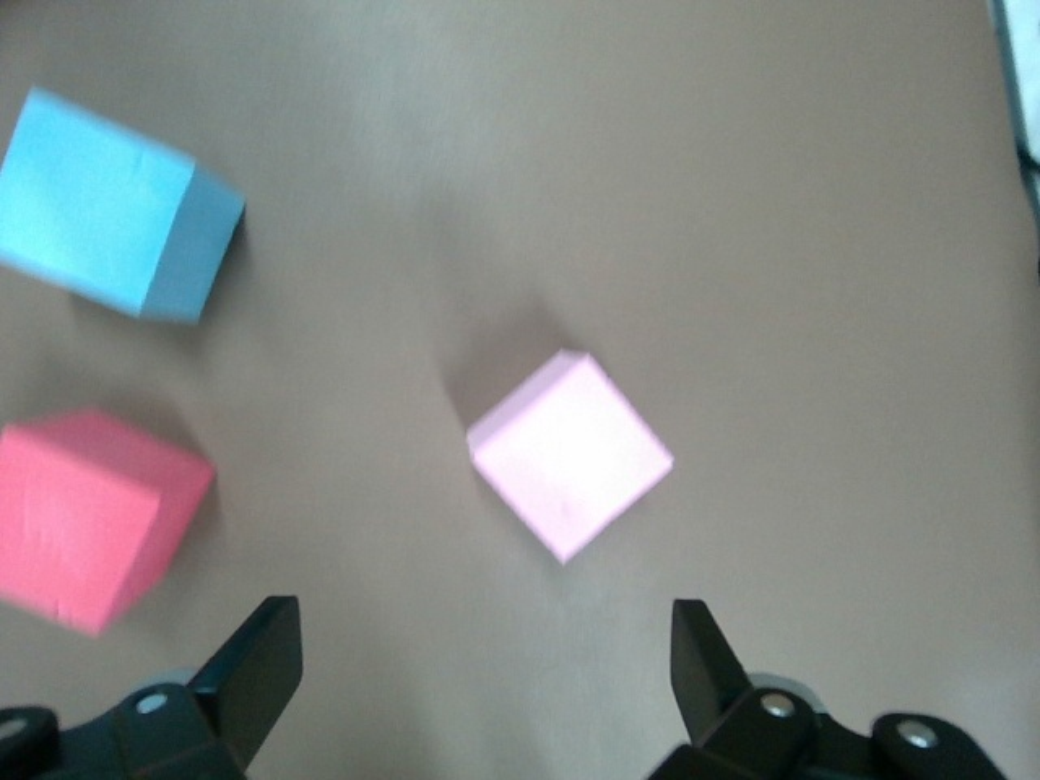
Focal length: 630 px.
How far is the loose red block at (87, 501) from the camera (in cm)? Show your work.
True size ≈ 8.3 cm
Endpoints: (39, 612), (122, 421)
Size in pixels = sqrt((122 - 39)^2 + (612 - 421)^2) = 208 px
Distance from the camera = focal length * true size / size in pixels = 630 * 8.3 / 208 = 25.1 cm
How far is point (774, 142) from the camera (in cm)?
32.3
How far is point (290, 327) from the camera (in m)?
0.300
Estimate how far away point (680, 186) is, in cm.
31.8
